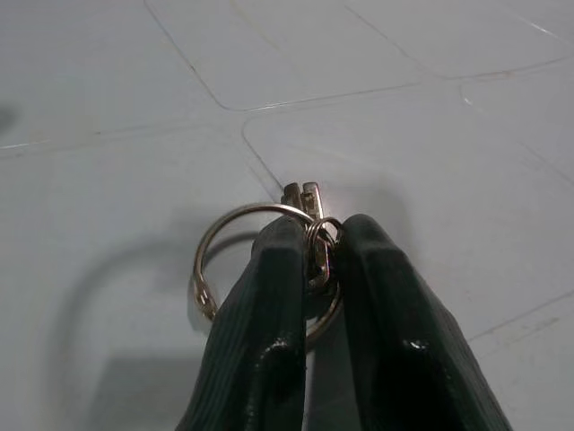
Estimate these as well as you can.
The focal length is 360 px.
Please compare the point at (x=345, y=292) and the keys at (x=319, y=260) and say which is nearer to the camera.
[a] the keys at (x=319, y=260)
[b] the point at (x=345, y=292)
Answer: b
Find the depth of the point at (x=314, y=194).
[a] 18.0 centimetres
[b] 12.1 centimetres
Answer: b
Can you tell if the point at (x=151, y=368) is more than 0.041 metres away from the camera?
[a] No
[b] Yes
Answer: b
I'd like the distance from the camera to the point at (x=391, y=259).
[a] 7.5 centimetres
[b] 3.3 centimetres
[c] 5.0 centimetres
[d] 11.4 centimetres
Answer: a
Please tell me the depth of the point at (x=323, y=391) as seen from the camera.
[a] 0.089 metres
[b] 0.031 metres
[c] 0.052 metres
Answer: a
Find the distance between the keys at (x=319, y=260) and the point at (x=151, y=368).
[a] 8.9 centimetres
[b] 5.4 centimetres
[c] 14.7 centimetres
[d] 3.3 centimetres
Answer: b
